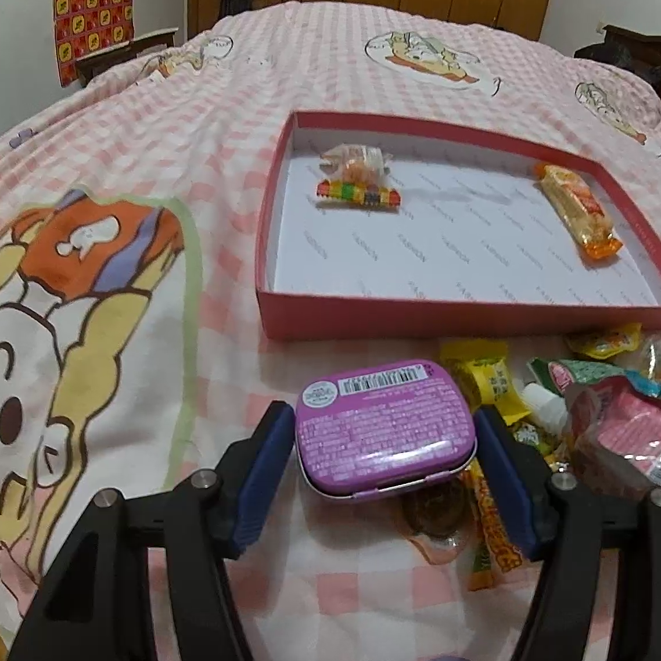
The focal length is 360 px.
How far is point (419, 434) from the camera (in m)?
0.10
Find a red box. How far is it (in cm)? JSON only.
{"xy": [454, 322], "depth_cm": 15.3}
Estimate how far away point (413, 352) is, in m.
0.16
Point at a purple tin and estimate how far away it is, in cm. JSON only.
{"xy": [385, 429], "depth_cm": 10.6}
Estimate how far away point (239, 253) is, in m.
0.18
